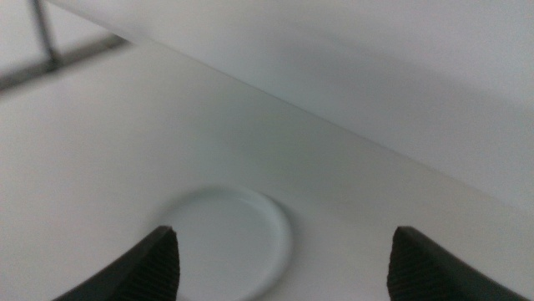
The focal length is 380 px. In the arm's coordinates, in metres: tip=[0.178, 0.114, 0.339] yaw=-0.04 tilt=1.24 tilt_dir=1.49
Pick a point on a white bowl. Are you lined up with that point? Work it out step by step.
White bowl: at (226, 243)
Going straight down, the gripper lands: below the picture
Error right in the picture: about -0.025 m
Error up in the picture: about 0.239 m
Picture right, in the arm's axes = (cos(yaw), sin(yaw)) = (cos(-0.04), sin(-0.04)) = (0.999, -0.040)
Picture up, in the arm's axes = (-sin(yaw), cos(yaw)) = (0.040, 0.999)
Move = error right * picture right + error up * picture up = -0.025 * (0.999, -0.040) + 0.239 * (0.040, 0.999) = (-0.015, 0.240) m
New position = tip + move = (0.178, 0.114) + (-0.015, 0.240) = (0.163, 0.354) m
Distance to move = sqrt((-0.015)^2 + 0.240^2) = 0.240 m
Lined up (within 0.02 m)? 0.240 >= 0.02, so no
